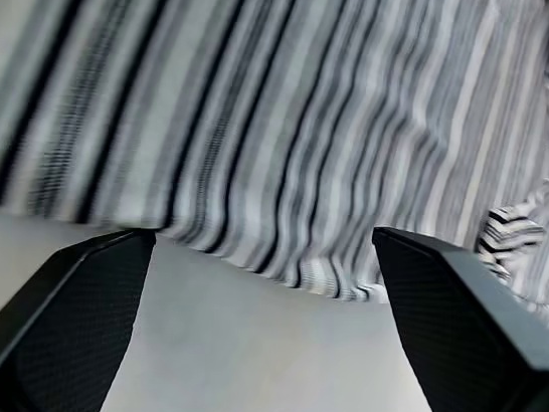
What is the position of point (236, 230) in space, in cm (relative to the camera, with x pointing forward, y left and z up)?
(10.7, 1.3, -0.9)

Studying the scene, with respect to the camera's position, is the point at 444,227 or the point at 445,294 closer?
the point at 445,294

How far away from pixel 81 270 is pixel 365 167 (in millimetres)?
127

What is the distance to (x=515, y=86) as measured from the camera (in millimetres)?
231

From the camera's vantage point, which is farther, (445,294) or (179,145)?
(179,145)

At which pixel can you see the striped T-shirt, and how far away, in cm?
(300, 109), 12.3 cm

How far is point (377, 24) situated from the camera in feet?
0.467

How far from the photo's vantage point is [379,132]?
0.503ft

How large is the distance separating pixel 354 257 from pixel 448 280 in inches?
3.42

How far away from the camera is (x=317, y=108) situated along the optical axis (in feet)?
0.421

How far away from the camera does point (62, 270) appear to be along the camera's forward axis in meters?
0.061

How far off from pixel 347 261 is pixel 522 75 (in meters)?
0.210

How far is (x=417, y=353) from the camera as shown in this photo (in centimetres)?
7.6

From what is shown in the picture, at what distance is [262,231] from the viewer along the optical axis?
0.116 metres

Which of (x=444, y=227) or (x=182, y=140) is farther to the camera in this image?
(x=444, y=227)

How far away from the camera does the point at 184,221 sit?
9.3 cm

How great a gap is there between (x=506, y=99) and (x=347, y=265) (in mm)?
187

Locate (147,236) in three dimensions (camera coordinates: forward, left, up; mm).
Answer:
(80, 34, -8)
